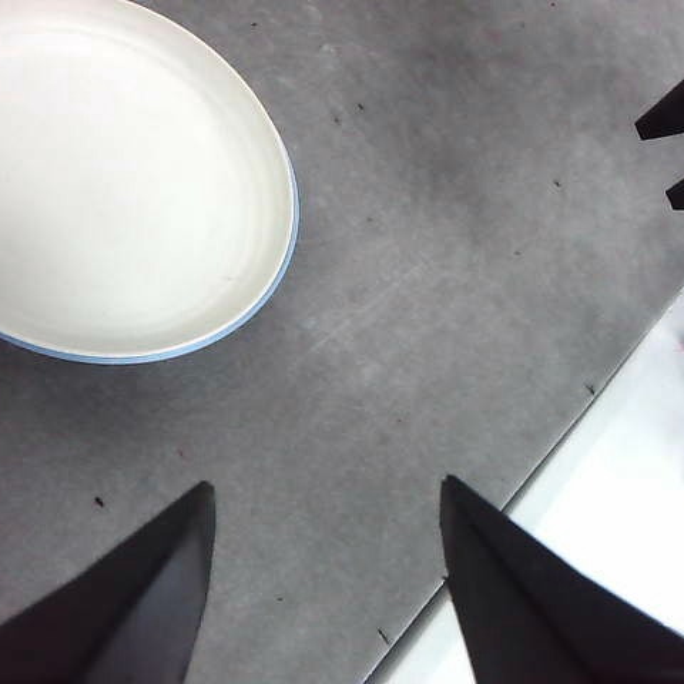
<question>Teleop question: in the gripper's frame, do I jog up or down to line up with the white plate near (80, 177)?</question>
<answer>up</answer>
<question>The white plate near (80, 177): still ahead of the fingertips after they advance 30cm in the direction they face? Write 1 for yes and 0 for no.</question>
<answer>0</answer>
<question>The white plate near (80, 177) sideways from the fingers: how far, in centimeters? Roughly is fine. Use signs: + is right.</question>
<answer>-13</answer>
